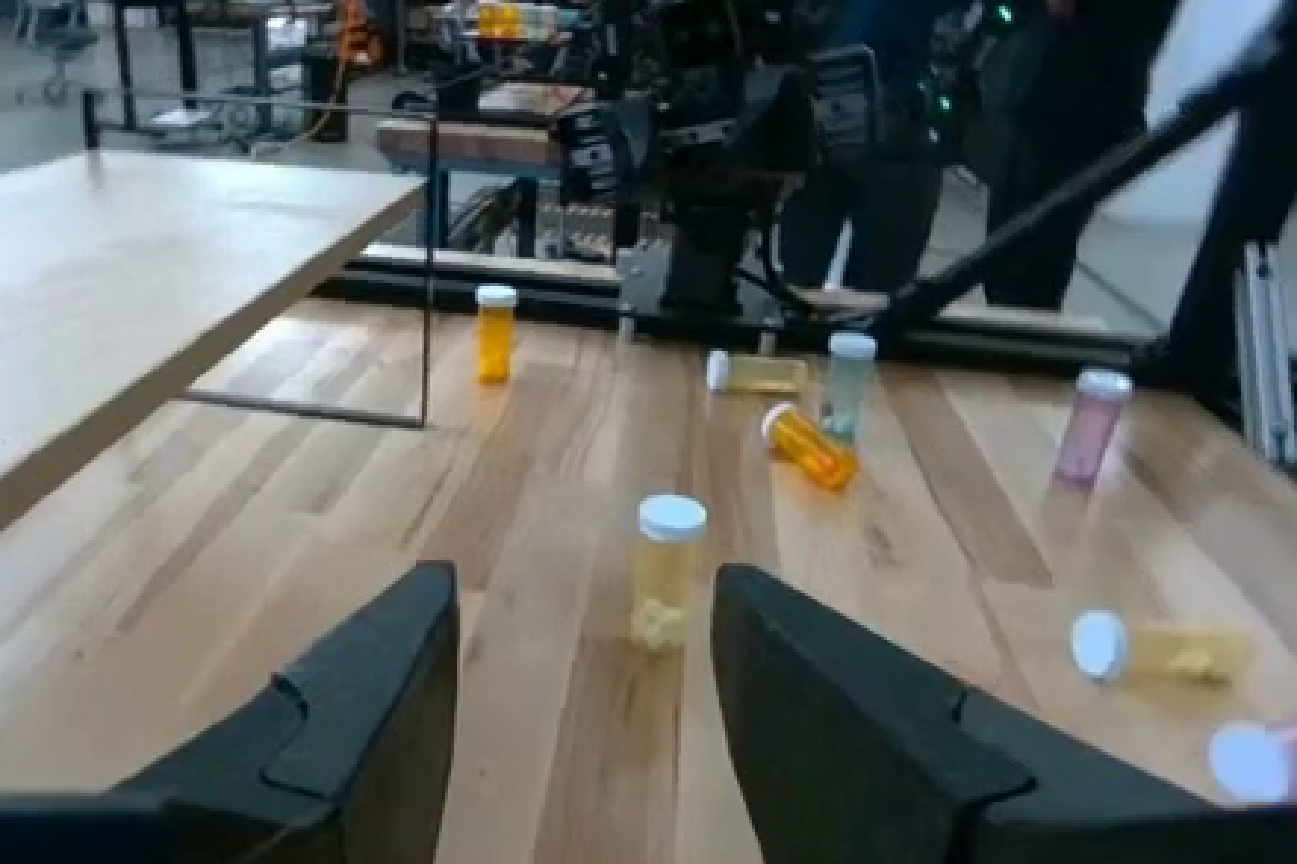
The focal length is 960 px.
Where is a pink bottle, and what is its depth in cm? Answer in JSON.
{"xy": [1103, 390], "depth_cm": 54.4}
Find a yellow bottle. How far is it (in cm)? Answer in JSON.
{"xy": [493, 293], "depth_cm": 62.3}
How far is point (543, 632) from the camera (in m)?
0.396
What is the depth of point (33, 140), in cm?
436.2
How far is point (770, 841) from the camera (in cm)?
9.0
